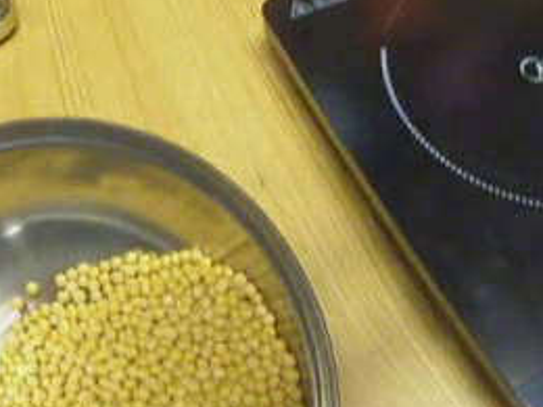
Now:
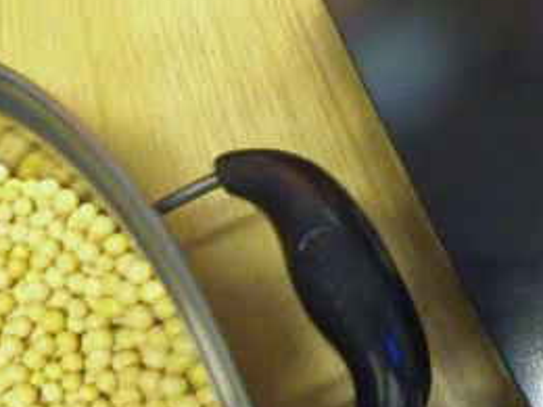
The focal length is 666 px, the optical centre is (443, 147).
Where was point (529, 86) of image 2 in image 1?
[374, 74]
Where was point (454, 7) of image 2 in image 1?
[344, 29]
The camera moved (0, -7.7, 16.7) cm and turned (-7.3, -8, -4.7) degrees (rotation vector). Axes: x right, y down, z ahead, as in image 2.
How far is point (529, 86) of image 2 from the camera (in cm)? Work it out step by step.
In image 1: (374, 74)
Lens distortion: too large to triangulate
Depth by eye: about 16.8 cm
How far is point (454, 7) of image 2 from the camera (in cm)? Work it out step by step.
In image 1: (344, 29)
Lens distortion: too large to triangulate
Depth by eye: about 17.9 cm
